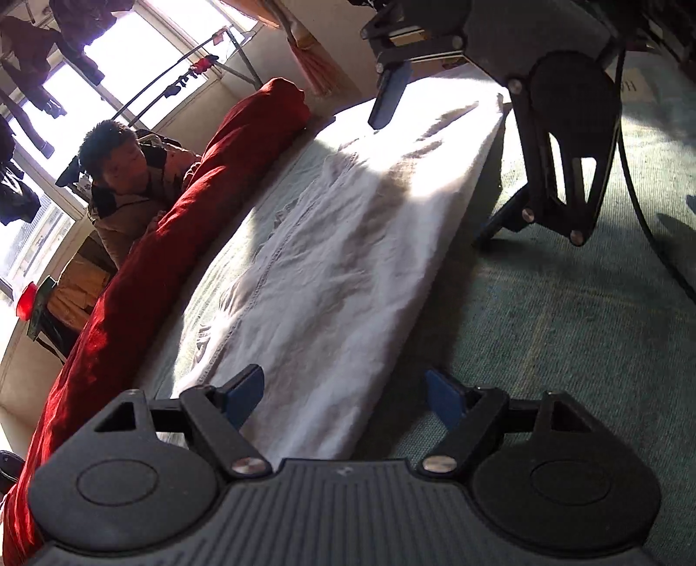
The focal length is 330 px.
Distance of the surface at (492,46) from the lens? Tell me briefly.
The depth of the surface at (492,46) is 112 mm.
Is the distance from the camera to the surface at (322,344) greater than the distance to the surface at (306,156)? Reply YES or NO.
NO.
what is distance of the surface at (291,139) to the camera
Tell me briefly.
The distance from the camera to the surface at (291,139) is 760 mm.
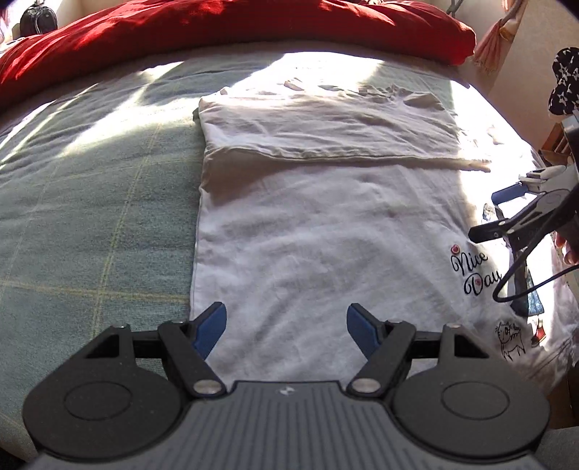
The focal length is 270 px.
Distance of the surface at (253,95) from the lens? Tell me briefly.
The depth of the surface at (253,95) is 333 mm.
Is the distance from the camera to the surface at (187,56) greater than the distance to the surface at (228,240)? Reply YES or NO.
YES.
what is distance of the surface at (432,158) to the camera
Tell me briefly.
The distance from the camera to the surface at (432,158) is 284 mm.
